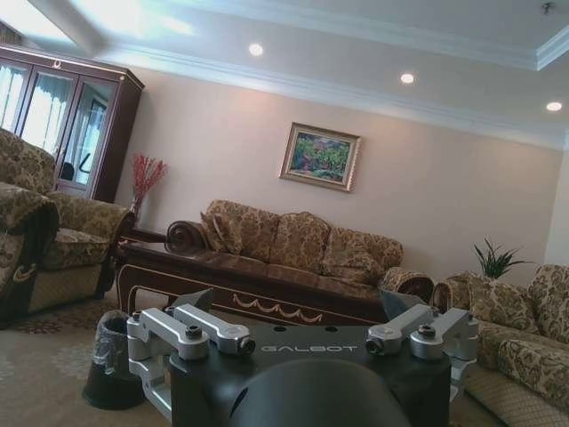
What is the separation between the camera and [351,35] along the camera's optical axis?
296.7 centimetres

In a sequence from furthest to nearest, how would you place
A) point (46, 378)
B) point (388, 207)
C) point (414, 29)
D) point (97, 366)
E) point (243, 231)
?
1. point (388, 207)
2. point (243, 231)
3. point (414, 29)
4. point (46, 378)
5. point (97, 366)

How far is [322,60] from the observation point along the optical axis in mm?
3523

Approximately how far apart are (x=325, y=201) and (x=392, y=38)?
1.706m

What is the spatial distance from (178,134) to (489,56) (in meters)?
3.163

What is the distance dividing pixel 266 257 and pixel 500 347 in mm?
2112

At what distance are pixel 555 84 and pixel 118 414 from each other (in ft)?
13.037

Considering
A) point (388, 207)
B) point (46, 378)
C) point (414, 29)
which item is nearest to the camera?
point (46, 378)

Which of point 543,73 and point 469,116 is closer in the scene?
point 543,73

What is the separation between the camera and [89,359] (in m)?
1.537

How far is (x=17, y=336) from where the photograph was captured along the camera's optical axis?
160.4 centimetres

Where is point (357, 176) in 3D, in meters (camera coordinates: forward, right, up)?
(3.888, 0.867, 0.439)

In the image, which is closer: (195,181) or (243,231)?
(243,231)

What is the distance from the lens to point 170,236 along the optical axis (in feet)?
9.828

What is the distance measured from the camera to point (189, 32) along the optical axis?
3535mm

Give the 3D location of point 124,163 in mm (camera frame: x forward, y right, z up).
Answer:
(4012, -1802, 609)

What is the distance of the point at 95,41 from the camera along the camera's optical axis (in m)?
4.090

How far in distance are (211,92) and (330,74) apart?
137.5 cm

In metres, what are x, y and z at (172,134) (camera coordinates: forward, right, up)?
(4.016, -1.236, 0.937)

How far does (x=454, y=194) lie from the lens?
12.541 ft

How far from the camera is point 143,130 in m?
4.033

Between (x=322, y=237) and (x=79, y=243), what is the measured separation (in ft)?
7.338
